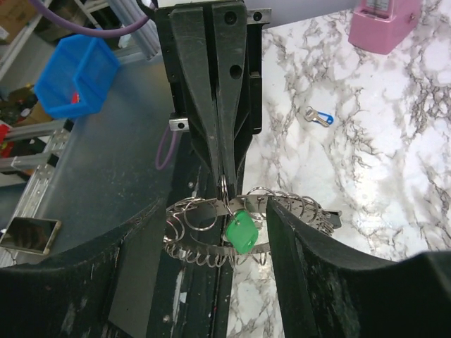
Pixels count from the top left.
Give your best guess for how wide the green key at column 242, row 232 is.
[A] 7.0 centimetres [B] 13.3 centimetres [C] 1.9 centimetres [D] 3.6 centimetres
C
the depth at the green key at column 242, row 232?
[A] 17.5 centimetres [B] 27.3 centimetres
A
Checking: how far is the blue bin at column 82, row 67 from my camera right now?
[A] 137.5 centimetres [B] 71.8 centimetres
B
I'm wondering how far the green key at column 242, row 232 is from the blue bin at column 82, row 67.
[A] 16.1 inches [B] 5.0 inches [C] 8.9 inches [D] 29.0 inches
D
